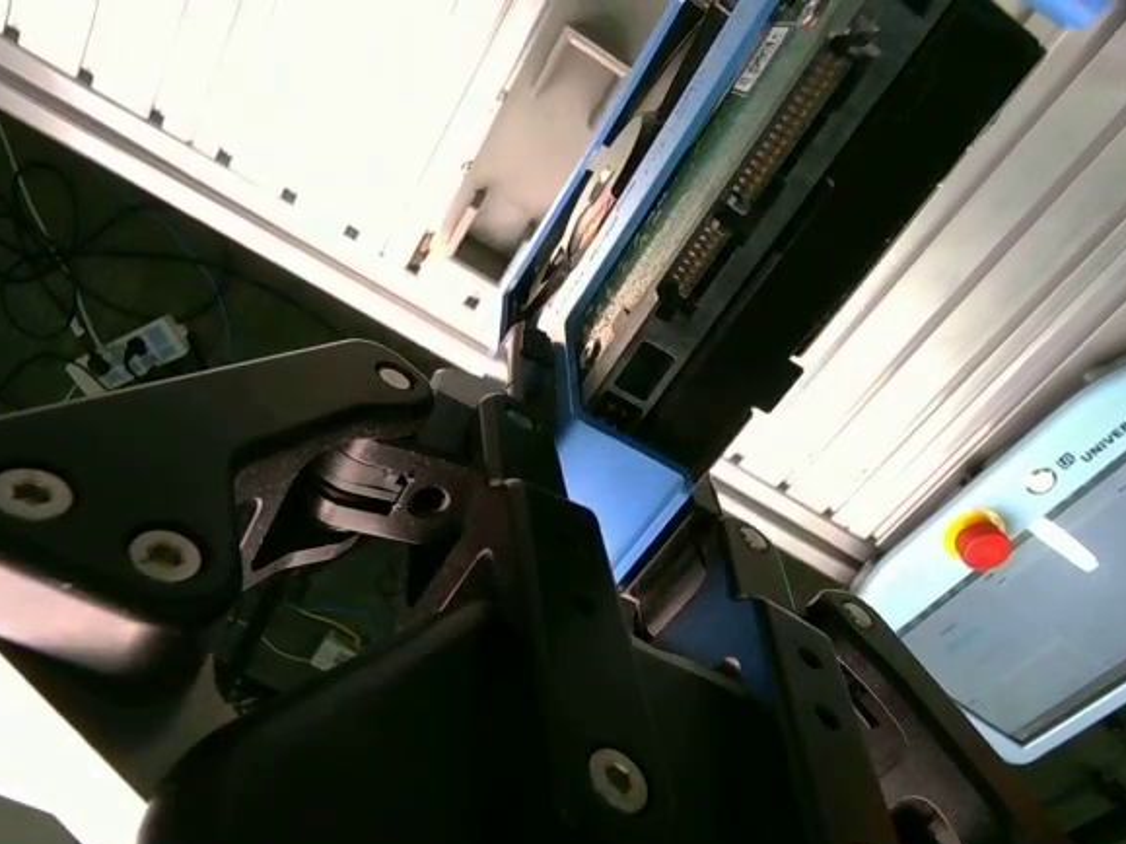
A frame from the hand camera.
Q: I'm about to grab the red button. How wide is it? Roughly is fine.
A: 3 centimetres
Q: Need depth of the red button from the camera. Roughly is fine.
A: 46 centimetres
